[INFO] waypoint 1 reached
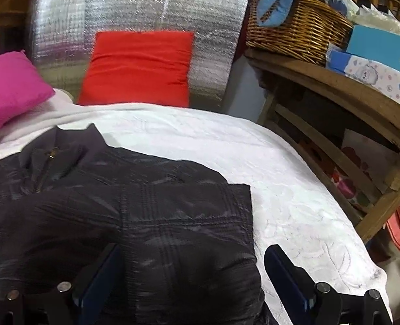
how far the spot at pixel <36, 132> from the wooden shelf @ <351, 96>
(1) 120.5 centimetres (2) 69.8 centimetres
2

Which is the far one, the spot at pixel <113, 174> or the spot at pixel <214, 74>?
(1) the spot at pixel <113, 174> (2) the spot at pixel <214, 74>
2

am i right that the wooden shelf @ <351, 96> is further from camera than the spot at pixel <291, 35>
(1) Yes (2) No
2

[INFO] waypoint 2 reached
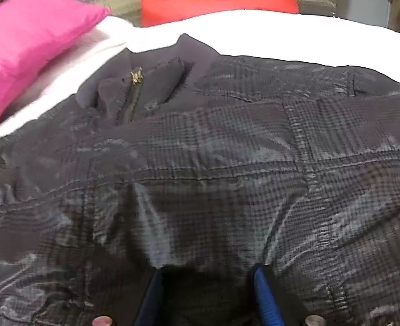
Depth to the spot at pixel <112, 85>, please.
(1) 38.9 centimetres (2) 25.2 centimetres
2

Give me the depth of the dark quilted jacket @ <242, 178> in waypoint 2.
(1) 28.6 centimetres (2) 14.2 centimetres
2

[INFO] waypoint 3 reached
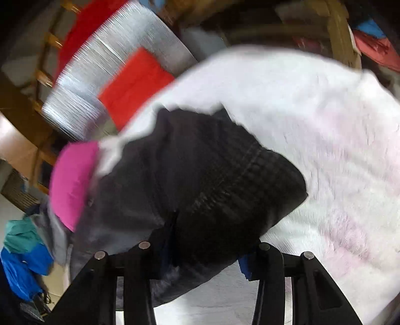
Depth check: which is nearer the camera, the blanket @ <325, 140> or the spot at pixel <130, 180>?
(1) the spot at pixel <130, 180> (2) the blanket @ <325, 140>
2

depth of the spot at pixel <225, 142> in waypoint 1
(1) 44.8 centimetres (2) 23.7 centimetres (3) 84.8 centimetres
1

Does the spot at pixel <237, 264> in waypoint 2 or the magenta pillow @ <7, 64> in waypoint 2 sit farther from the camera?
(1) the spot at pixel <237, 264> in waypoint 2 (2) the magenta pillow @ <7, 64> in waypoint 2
2

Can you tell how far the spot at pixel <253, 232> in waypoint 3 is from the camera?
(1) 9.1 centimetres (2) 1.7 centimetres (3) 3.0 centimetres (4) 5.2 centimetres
1

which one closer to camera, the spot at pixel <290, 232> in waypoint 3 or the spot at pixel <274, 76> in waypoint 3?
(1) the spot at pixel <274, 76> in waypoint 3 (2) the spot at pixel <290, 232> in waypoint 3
2

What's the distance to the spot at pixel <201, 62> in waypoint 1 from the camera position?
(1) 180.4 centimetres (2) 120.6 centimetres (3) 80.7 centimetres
3

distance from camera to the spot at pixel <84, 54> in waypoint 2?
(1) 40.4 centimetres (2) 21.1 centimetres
1

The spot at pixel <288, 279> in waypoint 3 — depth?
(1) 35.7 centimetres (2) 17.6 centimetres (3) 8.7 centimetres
3

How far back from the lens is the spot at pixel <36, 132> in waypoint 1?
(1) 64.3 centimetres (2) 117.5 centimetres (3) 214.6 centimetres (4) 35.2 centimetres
4

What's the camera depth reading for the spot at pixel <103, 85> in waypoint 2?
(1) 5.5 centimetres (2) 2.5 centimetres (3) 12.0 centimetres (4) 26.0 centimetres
4

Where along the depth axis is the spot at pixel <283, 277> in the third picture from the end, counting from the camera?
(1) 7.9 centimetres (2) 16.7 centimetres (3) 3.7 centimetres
1

